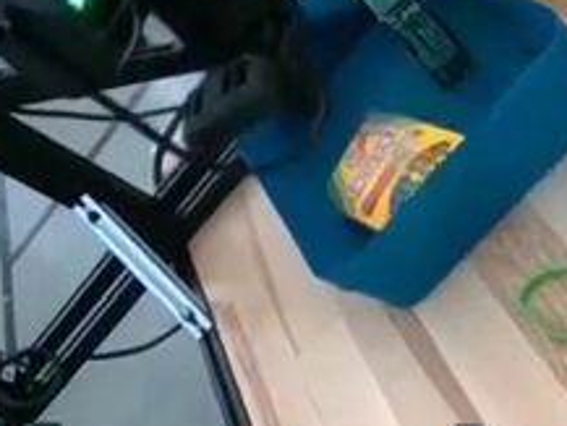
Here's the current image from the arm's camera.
(1) depth of pixel (388, 43)
Roughly is fine. Spell it out.
Solution: six hundred sixty-nine millimetres
(2) How far back from the lens is pixel (286, 333)? Roughly is fine. Spell it out.
Solution: six hundred millimetres
(3) Estimate the distance between the camera and pixel (442, 194). Roughly is fine. Spell it out.
Solution: four hundred seventy-eight millimetres
(4) nearer the camera? pixel (361, 150) or pixel (19, 244)
Solution: pixel (361, 150)
(5) Give me the range from the camera to pixel (390, 205). Roughly is fine. Spell it out.
Solution: five hundred thirty-three millimetres
(6) What is the depth value of pixel (393, 364)? Roughly is fine. Spell it out.
Solution: five hundred fourteen millimetres
